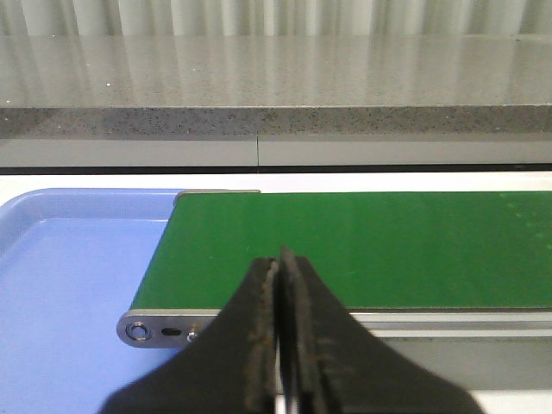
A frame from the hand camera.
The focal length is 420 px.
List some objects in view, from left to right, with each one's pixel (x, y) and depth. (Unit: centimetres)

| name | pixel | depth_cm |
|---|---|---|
| blue plastic tray | [72, 262] | 40.8 |
| green metal box | [460, 284] | 27.7 |

